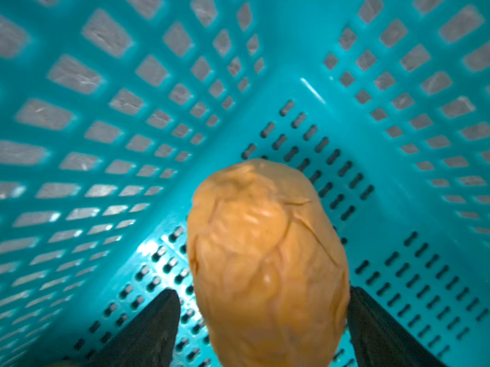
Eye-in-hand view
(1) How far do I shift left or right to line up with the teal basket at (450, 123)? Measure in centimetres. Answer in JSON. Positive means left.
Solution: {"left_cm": -7.6}
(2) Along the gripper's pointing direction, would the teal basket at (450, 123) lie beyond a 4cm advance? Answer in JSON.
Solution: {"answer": false}
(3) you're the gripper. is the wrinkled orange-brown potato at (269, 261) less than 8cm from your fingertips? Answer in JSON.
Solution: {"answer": true}
